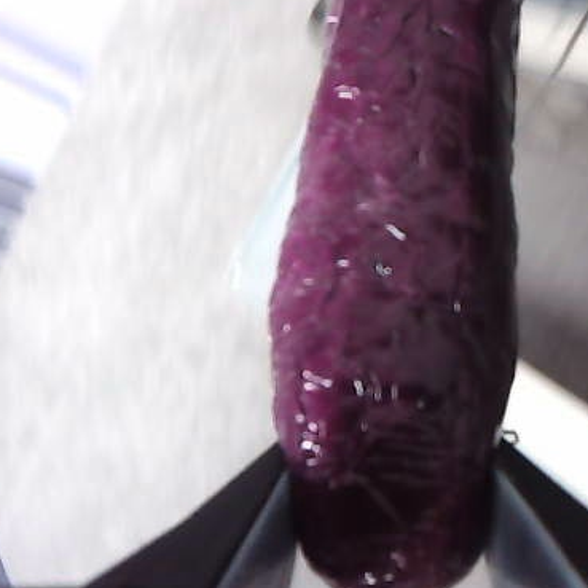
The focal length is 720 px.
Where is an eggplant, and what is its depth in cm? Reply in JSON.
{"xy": [394, 316], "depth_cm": 10.5}
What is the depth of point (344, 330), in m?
0.104
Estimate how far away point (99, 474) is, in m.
0.426
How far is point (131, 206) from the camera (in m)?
0.472
